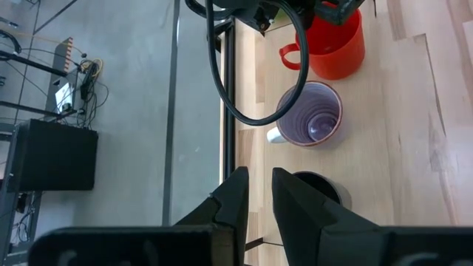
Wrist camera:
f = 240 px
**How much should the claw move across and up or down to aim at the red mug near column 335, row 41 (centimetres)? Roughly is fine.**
right: 14; up: 7

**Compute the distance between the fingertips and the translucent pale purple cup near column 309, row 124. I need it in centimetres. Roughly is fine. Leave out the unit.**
30

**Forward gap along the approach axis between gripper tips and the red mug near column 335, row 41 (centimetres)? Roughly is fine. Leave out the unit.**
30

